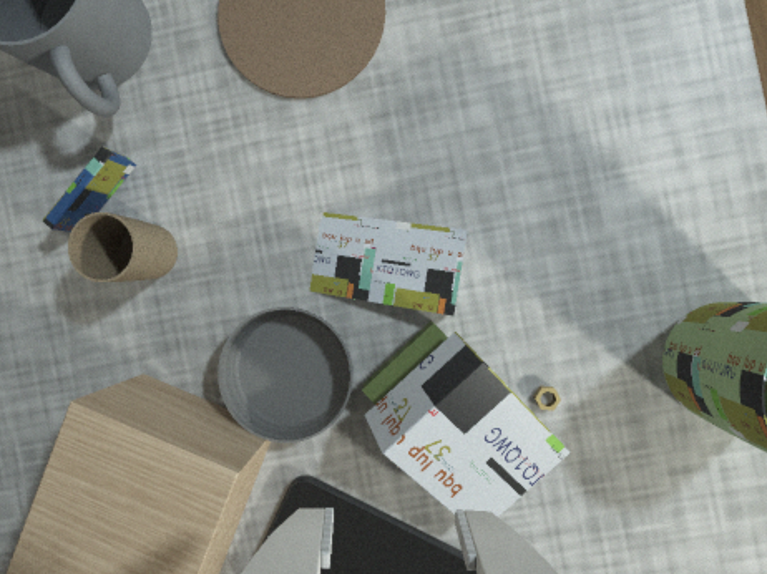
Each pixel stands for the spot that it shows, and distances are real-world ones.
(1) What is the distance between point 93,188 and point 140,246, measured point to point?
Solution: Approx. 0.064 metres
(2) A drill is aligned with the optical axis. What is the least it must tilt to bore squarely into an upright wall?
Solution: Approx. 88 degrees
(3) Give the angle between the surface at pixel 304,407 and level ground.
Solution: Approx. 0 degrees
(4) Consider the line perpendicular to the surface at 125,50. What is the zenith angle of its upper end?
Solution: Approx. 86 degrees
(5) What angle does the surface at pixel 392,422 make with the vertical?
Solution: Approx. 26 degrees
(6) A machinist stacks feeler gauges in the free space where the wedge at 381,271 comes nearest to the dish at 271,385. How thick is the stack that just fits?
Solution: Approx. 0.016 metres
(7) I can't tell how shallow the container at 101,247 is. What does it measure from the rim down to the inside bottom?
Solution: Approx. 0.055 metres
